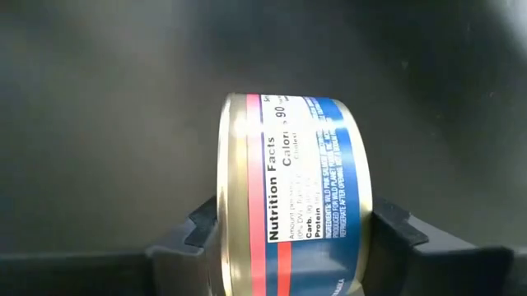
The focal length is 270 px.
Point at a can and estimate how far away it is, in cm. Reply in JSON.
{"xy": [295, 185], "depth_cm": 8.0}
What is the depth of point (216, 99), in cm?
20.0
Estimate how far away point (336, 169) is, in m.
0.081
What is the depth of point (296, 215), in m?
0.078
